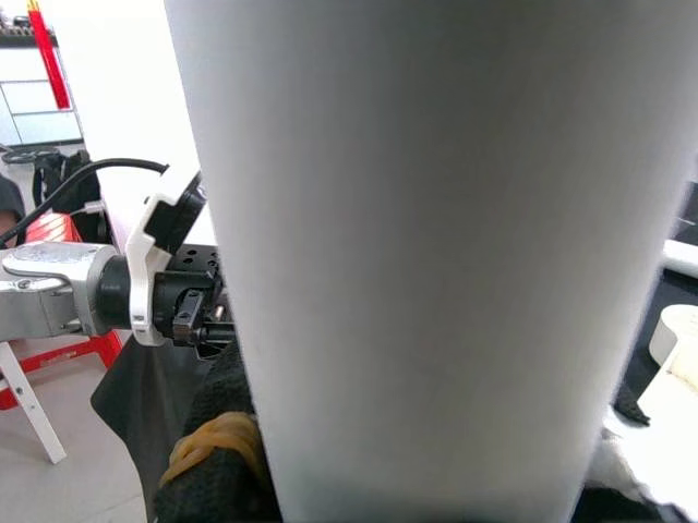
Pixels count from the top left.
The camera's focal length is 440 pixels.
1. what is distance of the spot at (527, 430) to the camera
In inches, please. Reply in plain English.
The distance from the camera to the spot at (527, 430) is 2.2 in.
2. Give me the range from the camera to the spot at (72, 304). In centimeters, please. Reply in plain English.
Relative to the camera, the spot at (72, 304) sits at a depth of 25.6 cm.
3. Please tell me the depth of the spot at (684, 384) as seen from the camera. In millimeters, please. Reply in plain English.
The spot at (684, 384) has a depth from the camera of 300 mm.
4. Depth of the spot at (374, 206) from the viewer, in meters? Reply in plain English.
Looking through the camera, the spot at (374, 206) is about 0.046 m away.
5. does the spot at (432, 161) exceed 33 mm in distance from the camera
Yep
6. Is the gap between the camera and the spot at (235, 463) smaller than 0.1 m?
Yep
